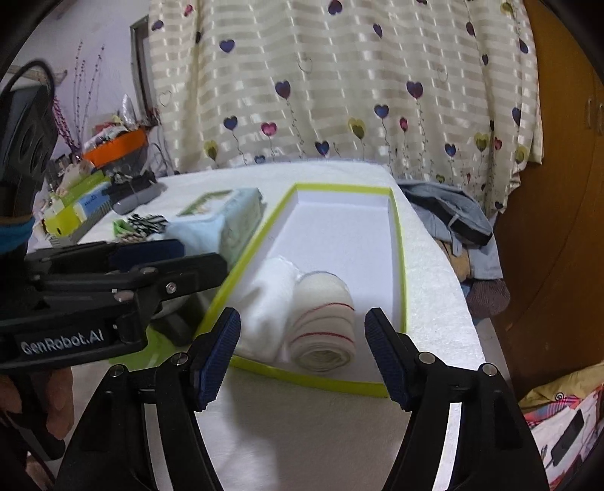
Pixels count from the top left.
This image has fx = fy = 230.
The z-distance from the camera to the orange bowl seen at <116, 145> is 23in.
From the viewpoint of this photo, the plain white roll seen at <268, 298> is 8in away.
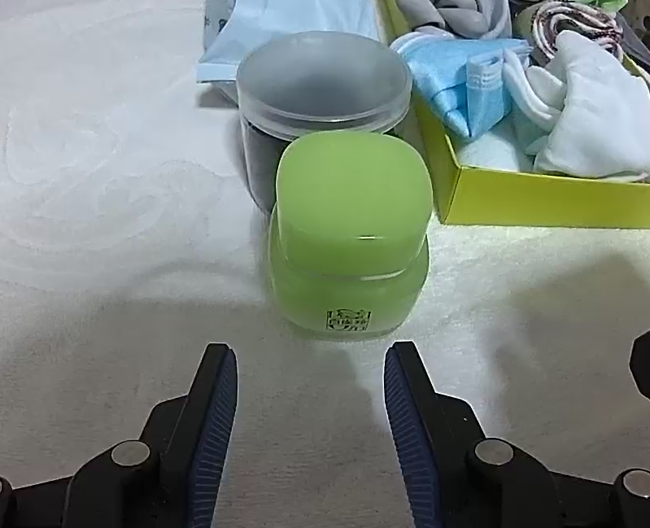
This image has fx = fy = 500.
The z-distance from the camera to point <514, 10> is 10in.
From the viewpoint of this photo, the green jar seen at <349, 238> is 6in away.
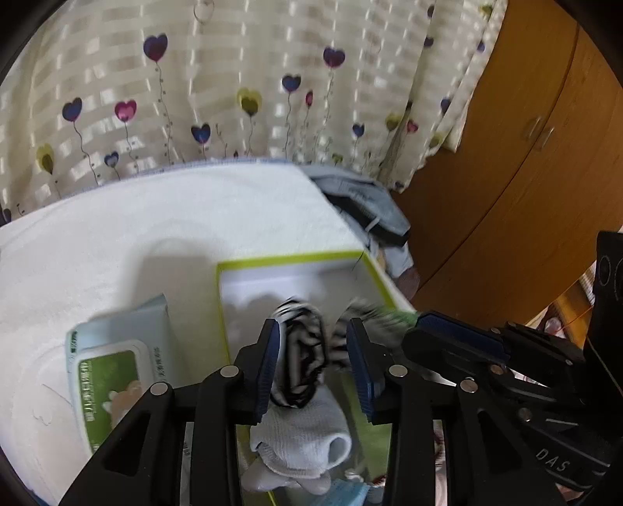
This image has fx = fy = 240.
The z-distance from the camera to the black-and-white striped sock seen at <302, 354> is 5in.
From the viewpoint of this photo, the white towel seen at <136, 234> is 9in away.
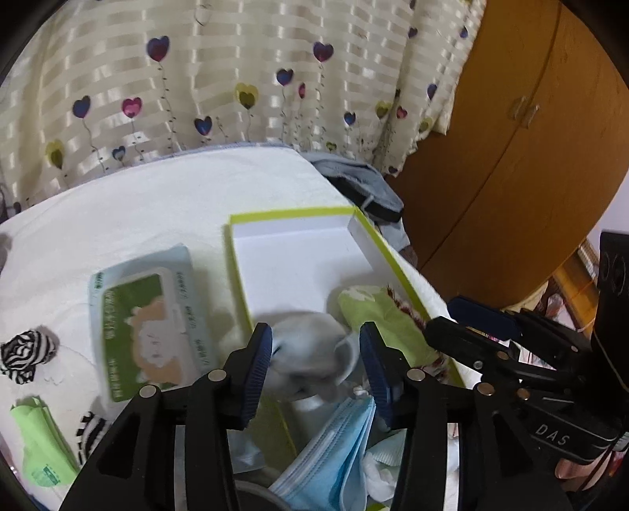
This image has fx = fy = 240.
The z-distance from the camera to the green cloth seen at <384, 318> is 7in.
From the viewpoint of this photo, point <277, 146> is 17in away.
